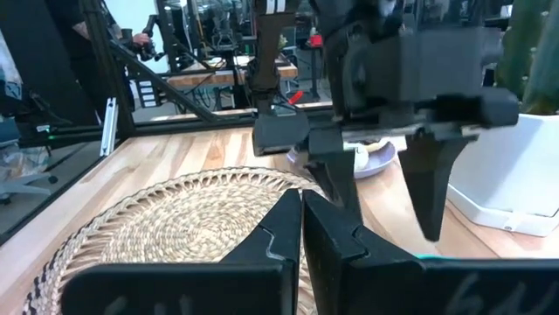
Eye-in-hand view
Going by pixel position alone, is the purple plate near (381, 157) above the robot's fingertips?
yes
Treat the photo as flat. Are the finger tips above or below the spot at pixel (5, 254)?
above
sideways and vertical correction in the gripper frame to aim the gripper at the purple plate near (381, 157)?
right: 17 centimetres and down: 12 centimetres
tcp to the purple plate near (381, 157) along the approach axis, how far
37 centimetres
